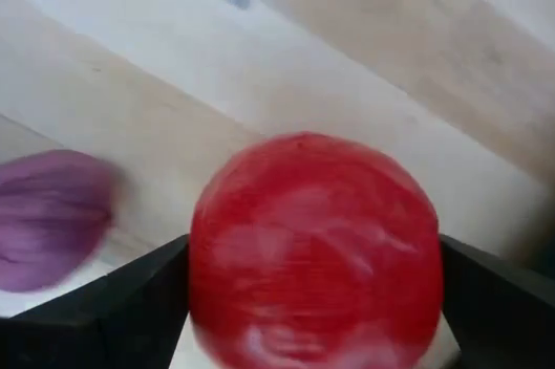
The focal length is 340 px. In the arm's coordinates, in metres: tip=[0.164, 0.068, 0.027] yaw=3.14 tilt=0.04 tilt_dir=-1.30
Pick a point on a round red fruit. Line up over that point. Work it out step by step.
Round red fruit: at (315, 252)
Going straight down, the gripper lands at: (312, 247)
Offset right in the picture ≈ -0.002 m
Offset up in the picture ≈ 0.014 m
Picture right, in the arm's axes = (cos(yaw), sin(yaw)) = (cos(3.14), sin(3.14)) = (-1.000, 0.002)
Picture up, in the arm's axes = (-sin(yaw), cos(yaw)) = (-0.002, -1.000)
Move = offset right × picture right + offset up × picture up = -0.002 × (-1.000, 0.002) + 0.014 × (-0.002, -1.000) = (0.002, -0.014) m
New position = tip + move = (0.164, 0.068) + (0.002, -0.014) = (0.166, 0.054) m
Length of the move = √(0.002² + (-0.014)²) = 0.014 m
Already lined up (within 0.02 m)? 0.014 < 0.02, so yes
